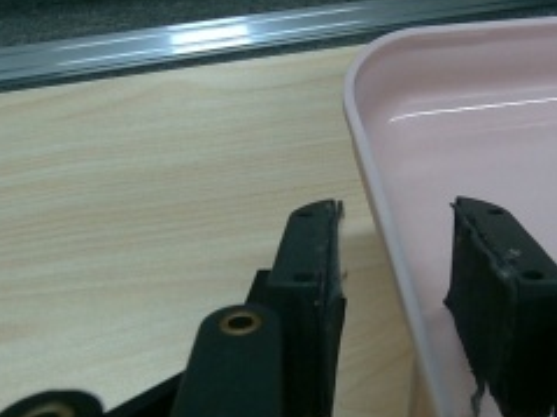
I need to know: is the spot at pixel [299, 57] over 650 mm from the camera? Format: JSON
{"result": false}

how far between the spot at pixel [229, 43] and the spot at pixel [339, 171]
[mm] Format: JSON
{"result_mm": 905}

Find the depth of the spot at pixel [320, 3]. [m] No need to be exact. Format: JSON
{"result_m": 1.15}

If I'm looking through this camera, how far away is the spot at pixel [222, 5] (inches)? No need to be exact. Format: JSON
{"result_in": 45}

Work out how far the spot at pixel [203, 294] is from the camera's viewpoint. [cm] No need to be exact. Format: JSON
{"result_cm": 21}

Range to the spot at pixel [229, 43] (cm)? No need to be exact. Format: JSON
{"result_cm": 107}

